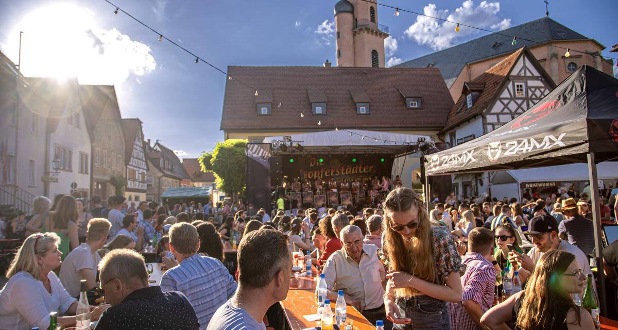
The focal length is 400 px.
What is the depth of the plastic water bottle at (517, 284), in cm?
390.0
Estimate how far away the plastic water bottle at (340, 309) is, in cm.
336.7
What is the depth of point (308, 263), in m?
5.902
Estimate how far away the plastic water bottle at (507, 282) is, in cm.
402.3
